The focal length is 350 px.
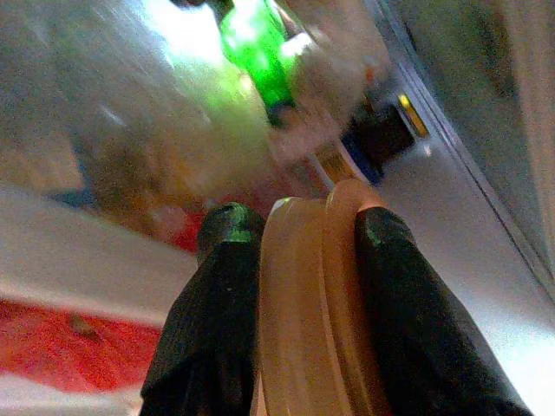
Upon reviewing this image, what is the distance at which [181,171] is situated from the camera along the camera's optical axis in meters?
0.305

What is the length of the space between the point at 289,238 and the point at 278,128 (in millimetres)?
282

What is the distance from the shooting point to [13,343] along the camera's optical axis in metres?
0.233

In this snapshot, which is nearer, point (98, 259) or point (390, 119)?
point (98, 259)

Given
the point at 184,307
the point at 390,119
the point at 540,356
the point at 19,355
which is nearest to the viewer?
the point at 184,307

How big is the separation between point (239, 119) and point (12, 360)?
0.274m

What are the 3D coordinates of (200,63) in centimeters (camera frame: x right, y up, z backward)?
(-8.5, 14.9, -36.6)

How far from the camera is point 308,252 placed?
7.8cm

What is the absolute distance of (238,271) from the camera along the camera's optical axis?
0.068 m

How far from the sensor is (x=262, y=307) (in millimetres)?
72

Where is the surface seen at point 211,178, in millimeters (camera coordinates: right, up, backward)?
(-64, 25, -319)

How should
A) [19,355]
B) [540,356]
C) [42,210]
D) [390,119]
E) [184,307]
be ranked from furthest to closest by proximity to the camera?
1. [390,119]
2. [540,356]
3. [19,355]
4. [42,210]
5. [184,307]

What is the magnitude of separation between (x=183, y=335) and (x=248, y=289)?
0.014m

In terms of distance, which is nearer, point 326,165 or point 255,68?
point 255,68

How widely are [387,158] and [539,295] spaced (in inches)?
8.76

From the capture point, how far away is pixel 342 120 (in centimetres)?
38.0

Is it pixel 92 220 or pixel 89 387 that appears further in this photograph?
pixel 89 387

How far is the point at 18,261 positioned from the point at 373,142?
41.2 cm

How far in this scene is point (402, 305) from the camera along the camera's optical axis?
0.060 meters

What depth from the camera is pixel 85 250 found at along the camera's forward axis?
0.127 metres

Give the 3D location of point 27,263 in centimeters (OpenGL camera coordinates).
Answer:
(-8.0, -1.8, -10.9)

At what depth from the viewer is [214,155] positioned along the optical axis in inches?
12.99

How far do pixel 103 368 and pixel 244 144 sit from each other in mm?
226
